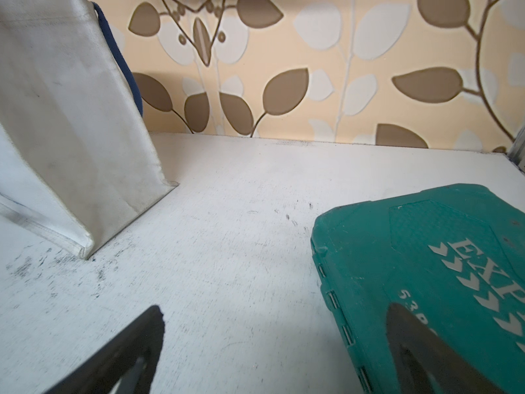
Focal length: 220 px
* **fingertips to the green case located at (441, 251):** 16.0cm
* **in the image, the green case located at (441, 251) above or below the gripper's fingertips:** above
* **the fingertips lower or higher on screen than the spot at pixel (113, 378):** higher
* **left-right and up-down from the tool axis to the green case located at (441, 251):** 13.6cm to the right, 3.0cm down
